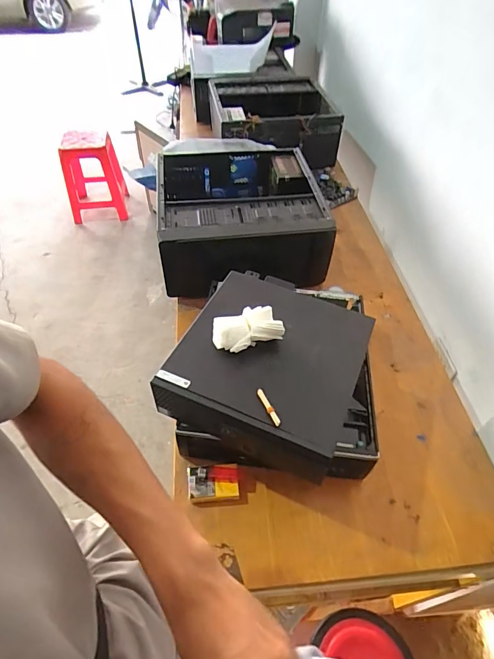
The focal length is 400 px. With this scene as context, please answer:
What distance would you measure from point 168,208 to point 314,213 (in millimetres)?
353

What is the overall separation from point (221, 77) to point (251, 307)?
1286 mm

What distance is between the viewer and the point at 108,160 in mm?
2338

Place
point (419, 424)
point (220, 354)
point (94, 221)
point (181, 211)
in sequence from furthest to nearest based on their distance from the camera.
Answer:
point (94, 221), point (181, 211), point (419, 424), point (220, 354)

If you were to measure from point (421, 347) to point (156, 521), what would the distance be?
0.771 meters

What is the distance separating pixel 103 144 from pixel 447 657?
110.83 inches

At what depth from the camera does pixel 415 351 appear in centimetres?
91.4

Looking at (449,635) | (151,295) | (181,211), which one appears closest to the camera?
(181,211)

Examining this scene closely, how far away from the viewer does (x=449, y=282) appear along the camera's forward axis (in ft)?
4.293

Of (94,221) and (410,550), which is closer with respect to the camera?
(410,550)

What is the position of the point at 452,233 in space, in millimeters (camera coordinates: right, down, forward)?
(691, -322, 1338)

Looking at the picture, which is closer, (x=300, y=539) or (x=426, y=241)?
(x=300, y=539)

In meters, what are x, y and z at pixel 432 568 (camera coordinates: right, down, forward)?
(0.295, 0.380, 0.632)

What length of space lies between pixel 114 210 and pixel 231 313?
2113 millimetres

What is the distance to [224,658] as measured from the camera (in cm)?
27.4

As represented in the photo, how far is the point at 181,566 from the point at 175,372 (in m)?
0.333

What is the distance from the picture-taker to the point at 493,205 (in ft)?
4.102

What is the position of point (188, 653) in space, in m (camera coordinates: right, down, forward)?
(-0.042, 0.234, 0.287)

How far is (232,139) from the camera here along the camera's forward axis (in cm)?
137.4

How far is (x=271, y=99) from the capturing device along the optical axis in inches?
65.45

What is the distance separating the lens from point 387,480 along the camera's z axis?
2.378ft

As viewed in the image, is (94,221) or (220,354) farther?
(94,221)

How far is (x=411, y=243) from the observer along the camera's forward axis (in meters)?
1.426
